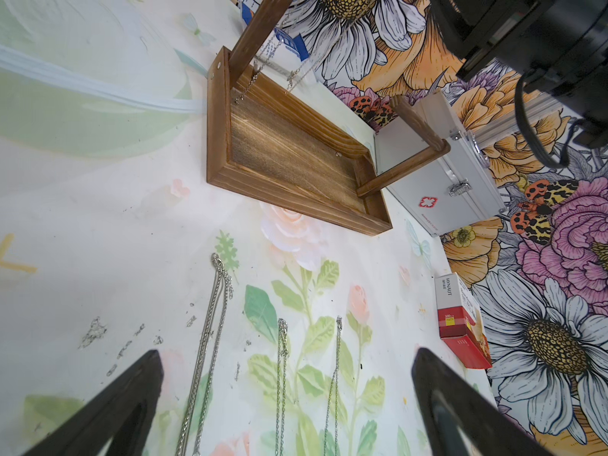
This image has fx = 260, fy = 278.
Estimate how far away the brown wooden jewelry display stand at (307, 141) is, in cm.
36.9
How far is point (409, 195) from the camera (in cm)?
57.5
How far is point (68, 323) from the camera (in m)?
0.145
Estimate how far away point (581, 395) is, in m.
0.517
